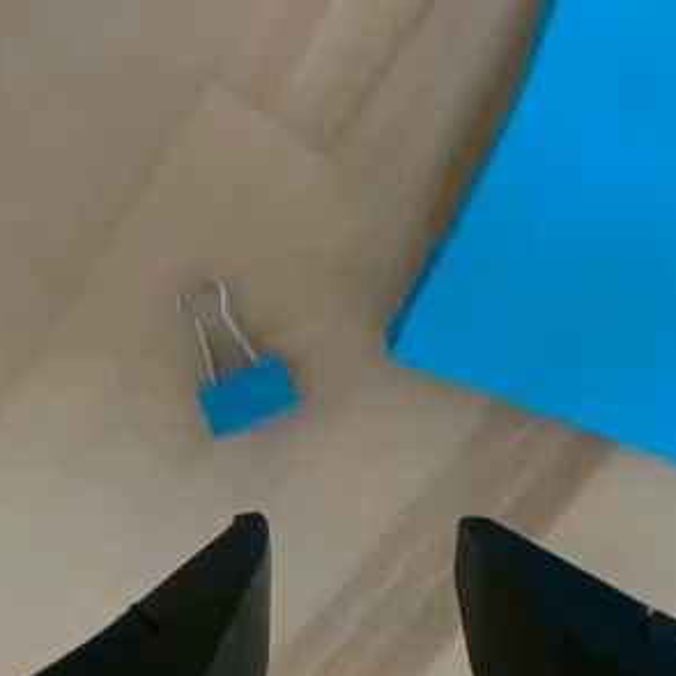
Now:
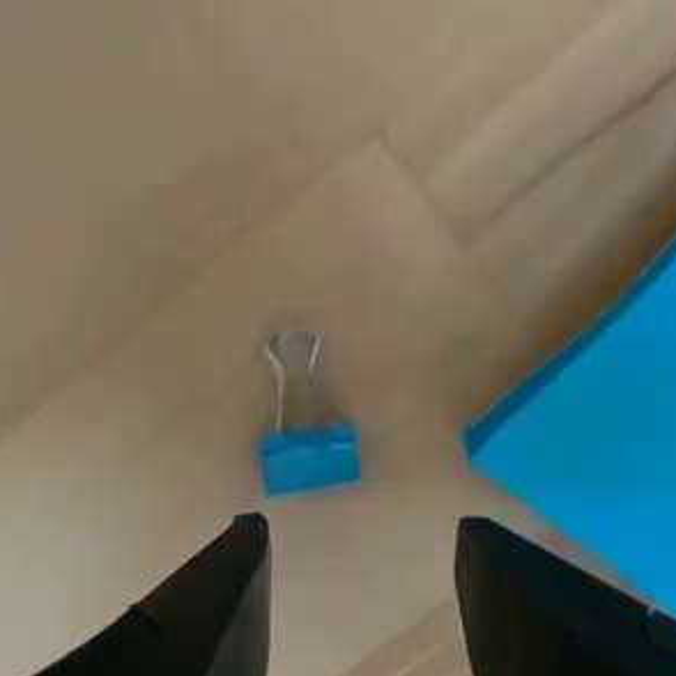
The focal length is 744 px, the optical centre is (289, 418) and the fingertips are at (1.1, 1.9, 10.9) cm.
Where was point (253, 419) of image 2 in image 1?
[186, 369]
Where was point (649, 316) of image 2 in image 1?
[509, 174]
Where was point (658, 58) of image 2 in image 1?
out of view
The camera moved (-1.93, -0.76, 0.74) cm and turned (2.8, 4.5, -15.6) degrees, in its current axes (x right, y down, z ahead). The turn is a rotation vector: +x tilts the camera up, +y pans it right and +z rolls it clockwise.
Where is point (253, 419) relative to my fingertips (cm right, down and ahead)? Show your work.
In image 1: (186, 369)
Lens distortion: small
With the camera's turn undone = (186, 369) rotated by (-2.8, -4.5, 15.6) degrees = (139, 370)
Disparity in x = 139 - 253 = -114 px
Pixels from centre = 139 - 289 = -150 px
Depth = (focal length * move right - pixels from centre * move ahead) / disparity = (744 * (-1.93) - (-150) * 0.74) / (-114) = (-1435.92 - (-111)) / (-114) = -1324.92 / (-114) = 11.6 cm
Right of the camera = (x - centre x) * depth / focal length = (253 - 289) * 11.6 / 744 = -0.6 cm
Down from the camera = (y - centre y) * depth / focal length = (419 - 418) * 11.6 / 744 = 0.0 cm
From the fingertips = (right, down, depth) - fingertips = (-0.6, 0.0, 11.6) - (1.1, 1.9, 10.9) = (-1.7, -1.9, 0.7) cm
Between the fingers? maybe
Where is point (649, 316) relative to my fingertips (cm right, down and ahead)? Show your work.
In image 1: (509, 174)
Lens distortion: small
With the camera's turn undone = (509, 174) rotated by (-2.8, -4.5, 15.6) degrees = (495, 276)
Disparity in x = 495 - 649 = -154 px
Pixels from centre = 495 - 289 = 206 px
Depth = (focal length * move right - pixels from centre * move ahead) / disparity = (744 * (-1.93) - 206 * 0.74) / (-154) = (-1435.92 - 152.44) / (-154) = -1588.36 / (-154) = 10.3 cm
Right of the camera = (x - centre x) * depth / focal length = (649 - 289) * 10.3 / 744 = 5.0 cm
Down from the camera = (y - centre y) * depth / focal length = (316 - 418) * 10.3 / 744 = -1.4 cm
From the fingertips = (right, down, depth) - fingertips = (5.0, -1.4, 10.3) - (1.1, 1.9, 10.9) = (3.9, -3.3, -0.6) cm
Between the fingers? no
